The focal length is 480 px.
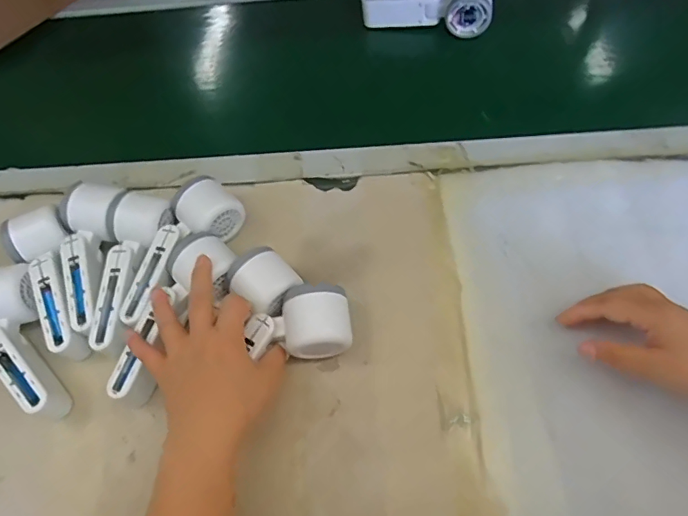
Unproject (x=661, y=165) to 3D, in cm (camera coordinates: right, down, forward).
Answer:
(32.6, -9.6, 48.8)

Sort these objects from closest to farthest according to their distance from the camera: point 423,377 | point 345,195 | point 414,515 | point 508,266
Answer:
point 414,515 → point 423,377 → point 508,266 → point 345,195

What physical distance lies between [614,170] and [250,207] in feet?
1.27

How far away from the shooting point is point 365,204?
1.690ft

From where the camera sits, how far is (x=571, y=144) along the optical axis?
53.3 centimetres

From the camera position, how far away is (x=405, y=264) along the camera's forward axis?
477mm

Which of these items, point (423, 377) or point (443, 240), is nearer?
point (423, 377)

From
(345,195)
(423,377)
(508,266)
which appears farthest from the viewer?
(345,195)

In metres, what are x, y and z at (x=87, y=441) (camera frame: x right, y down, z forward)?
(-0.227, 0.163, 0.422)

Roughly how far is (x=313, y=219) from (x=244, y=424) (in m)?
0.23

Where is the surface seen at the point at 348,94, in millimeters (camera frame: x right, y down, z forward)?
(10, -369, 1067)

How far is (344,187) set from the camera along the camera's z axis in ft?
1.73

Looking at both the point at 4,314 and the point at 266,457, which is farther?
the point at 4,314

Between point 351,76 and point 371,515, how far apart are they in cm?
87.8

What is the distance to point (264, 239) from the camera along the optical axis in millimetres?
510

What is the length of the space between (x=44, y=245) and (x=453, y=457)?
438 mm

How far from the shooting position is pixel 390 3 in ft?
2.07

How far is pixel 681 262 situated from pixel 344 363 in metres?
0.34

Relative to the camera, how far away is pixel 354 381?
42.5 cm

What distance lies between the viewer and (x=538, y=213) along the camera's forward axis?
0.48 m

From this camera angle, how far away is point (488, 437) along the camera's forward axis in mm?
397

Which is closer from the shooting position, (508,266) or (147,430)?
(147,430)

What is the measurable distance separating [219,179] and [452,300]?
298mm
